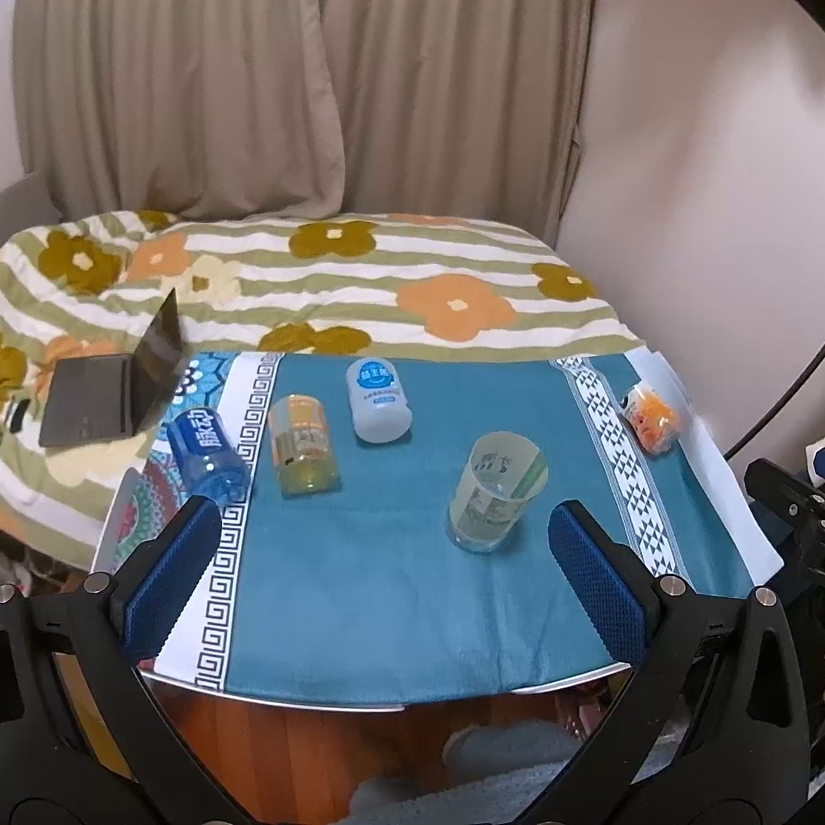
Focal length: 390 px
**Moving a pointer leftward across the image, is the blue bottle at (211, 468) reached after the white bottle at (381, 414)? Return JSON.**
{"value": "yes"}

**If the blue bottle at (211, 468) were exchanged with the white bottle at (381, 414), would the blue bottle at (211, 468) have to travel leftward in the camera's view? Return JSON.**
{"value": "no"}

